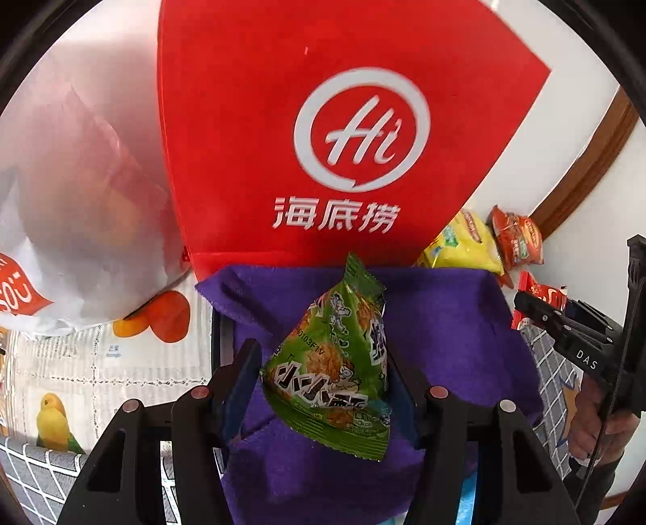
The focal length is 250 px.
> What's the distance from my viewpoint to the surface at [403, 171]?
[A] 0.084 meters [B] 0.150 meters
B
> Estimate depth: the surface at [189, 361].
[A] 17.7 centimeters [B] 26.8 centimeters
A
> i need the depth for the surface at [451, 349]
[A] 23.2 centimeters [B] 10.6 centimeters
A
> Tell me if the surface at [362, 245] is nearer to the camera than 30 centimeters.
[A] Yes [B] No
A
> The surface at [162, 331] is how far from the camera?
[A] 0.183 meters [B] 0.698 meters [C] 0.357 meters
A
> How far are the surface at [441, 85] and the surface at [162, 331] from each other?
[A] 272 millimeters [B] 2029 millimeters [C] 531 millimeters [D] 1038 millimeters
A
